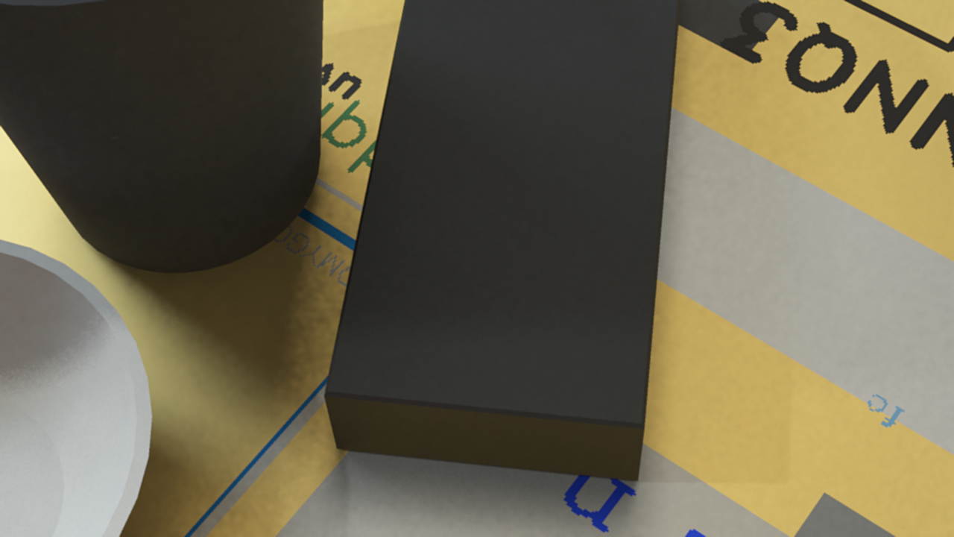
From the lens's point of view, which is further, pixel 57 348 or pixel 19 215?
pixel 19 215

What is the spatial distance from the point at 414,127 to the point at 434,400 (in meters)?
0.070

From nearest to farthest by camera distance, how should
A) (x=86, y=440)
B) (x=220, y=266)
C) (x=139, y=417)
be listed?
(x=139, y=417) → (x=86, y=440) → (x=220, y=266)

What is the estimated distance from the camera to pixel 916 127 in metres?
0.390

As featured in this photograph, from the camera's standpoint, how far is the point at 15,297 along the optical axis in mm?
347

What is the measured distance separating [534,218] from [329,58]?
89 millimetres

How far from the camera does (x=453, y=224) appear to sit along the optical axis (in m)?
0.347

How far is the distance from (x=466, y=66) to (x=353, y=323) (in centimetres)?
7.2

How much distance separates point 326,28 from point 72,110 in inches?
4.59

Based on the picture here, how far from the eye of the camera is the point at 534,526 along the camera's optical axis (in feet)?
1.108

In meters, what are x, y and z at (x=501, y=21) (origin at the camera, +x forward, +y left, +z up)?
(0.378, -0.006, 0.058)

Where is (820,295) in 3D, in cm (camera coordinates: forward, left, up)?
(36.5, -7.8, -0.6)

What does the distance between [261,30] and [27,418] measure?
10.6 centimetres

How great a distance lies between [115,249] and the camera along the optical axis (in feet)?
1.209

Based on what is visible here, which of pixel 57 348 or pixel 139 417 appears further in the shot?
pixel 57 348

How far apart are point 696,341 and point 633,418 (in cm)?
4.5

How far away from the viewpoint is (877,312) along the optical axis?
0.363 metres

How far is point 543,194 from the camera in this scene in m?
0.351

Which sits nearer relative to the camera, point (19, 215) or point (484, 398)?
point (484, 398)

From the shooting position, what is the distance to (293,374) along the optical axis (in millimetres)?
359

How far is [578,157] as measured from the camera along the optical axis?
35.6 cm

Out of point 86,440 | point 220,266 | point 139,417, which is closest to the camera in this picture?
point 139,417

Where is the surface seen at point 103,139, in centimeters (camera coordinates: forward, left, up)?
(31.7, 7.4, 2.5)
